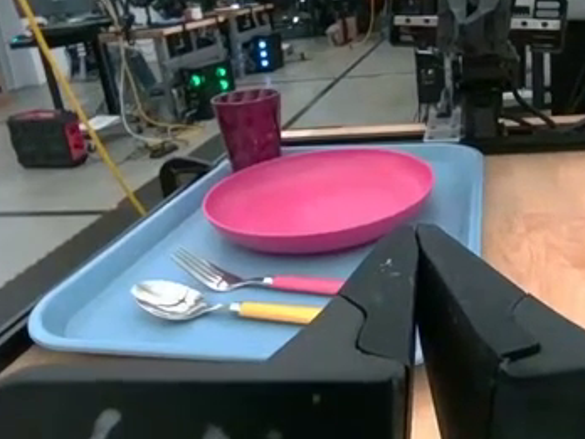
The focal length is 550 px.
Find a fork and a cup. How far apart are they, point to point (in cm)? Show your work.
Fork: pixel (214, 276), depth ≈ 49.5 cm
Cup: pixel (247, 106), depth ≈ 68.5 cm
Gap across the image ≈ 17.4 cm
Depth gap = 68.5 - 49.5 = 19.0 cm
Distance = sqrt(gap across the image^2 + depth gap^2) = sqrt(17.4^2 + 19.0^2) = 25.8 cm
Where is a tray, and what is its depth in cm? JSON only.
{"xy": [86, 318], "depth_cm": 45.4}
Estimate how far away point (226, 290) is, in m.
0.472
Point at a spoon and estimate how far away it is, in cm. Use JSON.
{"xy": [168, 300], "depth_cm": 43.7}
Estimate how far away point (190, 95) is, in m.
5.077
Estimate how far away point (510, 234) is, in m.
0.522
